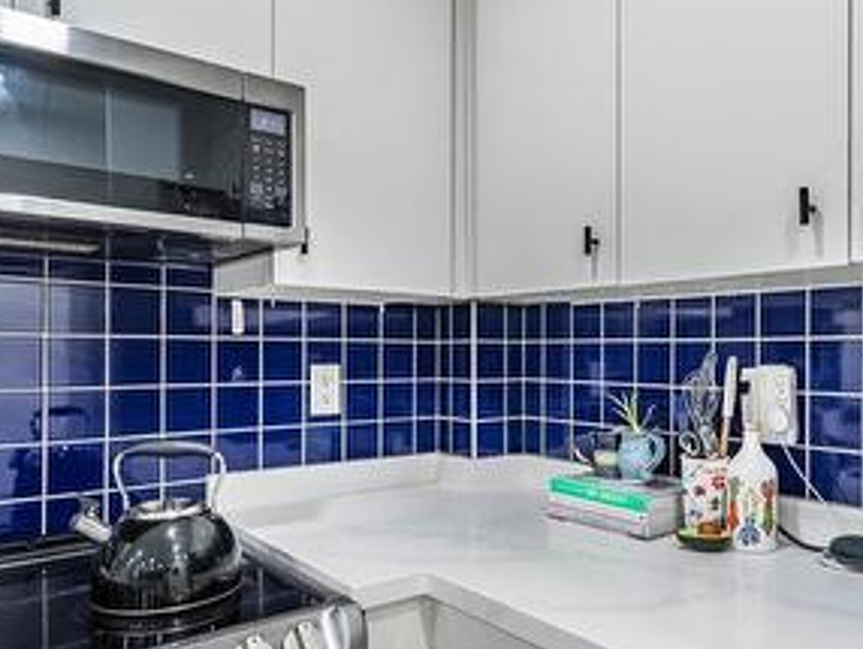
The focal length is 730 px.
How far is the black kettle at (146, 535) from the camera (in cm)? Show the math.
Edges: (156, 439), (156, 614)
Actual size ≈ 24.8 cm
Size in the image = 614 - 439 = 175 px
Depth = focal length × actual size / size in the image = 730 × 24.8 / 175 = 103.5 cm
